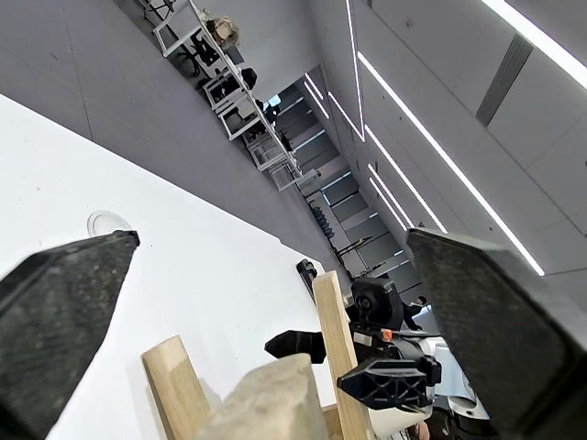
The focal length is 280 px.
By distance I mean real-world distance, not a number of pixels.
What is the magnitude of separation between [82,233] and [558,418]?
32.2cm

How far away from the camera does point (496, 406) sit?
0.190ft

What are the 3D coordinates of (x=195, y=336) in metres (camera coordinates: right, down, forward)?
(-0.107, 0.123, 0.320)

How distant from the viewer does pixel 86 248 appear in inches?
2.68

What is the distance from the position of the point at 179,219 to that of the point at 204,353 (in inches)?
8.00

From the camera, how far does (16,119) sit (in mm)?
260

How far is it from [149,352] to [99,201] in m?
0.171

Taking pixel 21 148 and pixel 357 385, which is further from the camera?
pixel 21 148

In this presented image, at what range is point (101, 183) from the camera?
1.041ft

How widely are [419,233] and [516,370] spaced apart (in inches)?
1.69

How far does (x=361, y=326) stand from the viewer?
0.266 meters

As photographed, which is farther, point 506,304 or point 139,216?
point 139,216

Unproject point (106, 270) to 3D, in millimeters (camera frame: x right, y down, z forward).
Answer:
(-50, 11, 76)

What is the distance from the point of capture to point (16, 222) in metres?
0.212

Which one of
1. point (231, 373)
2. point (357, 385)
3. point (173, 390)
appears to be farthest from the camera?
point (231, 373)

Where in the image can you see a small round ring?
[105, 222]

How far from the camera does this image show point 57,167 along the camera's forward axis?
0.901 feet

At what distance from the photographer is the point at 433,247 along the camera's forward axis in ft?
0.258
